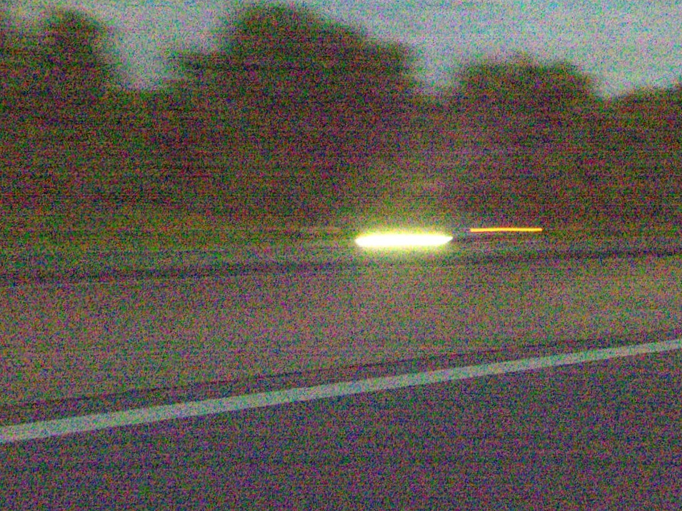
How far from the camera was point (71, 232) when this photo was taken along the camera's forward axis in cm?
2727

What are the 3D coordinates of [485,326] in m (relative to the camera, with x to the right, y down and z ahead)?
(1.39, 0.66, 6.70)

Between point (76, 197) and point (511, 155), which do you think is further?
point (511, 155)

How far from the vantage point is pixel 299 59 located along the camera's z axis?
30.7 meters

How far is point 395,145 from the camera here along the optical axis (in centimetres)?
3275

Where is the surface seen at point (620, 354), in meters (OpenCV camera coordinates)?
(2.63, 0.90, 6.40)

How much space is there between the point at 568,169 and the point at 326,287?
3348 cm

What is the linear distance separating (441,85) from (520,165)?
19.0 feet

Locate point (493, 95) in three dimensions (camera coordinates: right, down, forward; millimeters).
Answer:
(7510, -7538, 33386)

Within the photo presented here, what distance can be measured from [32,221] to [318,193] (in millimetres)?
11198

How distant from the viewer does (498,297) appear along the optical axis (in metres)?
6.83

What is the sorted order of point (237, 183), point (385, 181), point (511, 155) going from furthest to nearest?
point (511, 155), point (385, 181), point (237, 183)

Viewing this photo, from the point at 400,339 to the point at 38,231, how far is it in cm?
2369

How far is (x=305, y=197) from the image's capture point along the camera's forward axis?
31.5 meters

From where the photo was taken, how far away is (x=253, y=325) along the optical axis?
589 cm

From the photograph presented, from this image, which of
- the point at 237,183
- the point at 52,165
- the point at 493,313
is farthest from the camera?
the point at 237,183

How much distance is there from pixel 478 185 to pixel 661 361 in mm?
29525

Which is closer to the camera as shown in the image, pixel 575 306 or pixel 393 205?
pixel 575 306

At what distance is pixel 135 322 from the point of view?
5523 millimetres

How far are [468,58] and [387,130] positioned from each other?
211 inches

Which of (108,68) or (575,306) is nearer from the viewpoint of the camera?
(575,306)

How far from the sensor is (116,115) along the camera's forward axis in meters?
28.7

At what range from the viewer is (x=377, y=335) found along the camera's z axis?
6.24 metres
